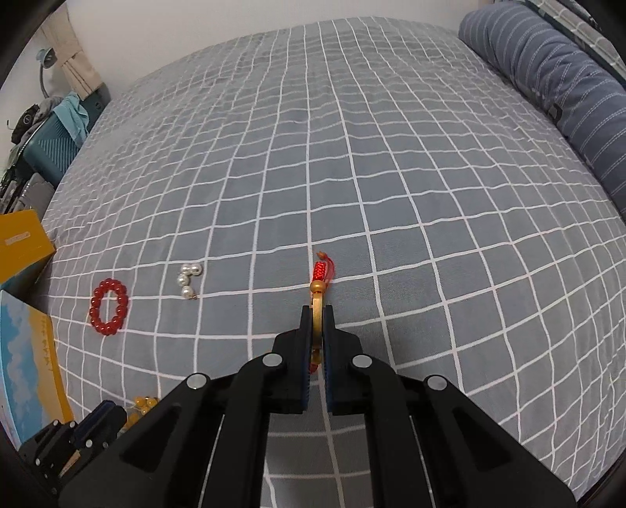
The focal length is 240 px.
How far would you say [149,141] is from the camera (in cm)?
38.1

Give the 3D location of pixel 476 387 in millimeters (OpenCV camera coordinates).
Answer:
(114, 97, 127)

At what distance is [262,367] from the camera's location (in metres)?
0.07

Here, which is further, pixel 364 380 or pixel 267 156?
pixel 267 156

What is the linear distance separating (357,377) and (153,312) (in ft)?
0.68

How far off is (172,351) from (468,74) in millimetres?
777

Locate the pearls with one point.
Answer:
(183, 279)

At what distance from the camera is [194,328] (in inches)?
6.91

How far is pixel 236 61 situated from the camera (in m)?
0.50

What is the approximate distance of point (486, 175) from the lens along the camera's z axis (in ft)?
0.74

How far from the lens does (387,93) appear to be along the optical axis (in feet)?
1.13

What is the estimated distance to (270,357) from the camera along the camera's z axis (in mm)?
72

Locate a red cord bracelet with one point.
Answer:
(320, 273)

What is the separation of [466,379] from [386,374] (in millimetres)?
122

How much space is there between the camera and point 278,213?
22.5 cm

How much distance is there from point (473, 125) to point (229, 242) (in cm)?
39.1

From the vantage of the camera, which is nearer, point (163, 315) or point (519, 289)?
point (519, 289)

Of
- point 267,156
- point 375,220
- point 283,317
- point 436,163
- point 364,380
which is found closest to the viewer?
point 364,380

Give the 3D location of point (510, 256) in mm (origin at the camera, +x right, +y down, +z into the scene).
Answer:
(176, 2, 171)
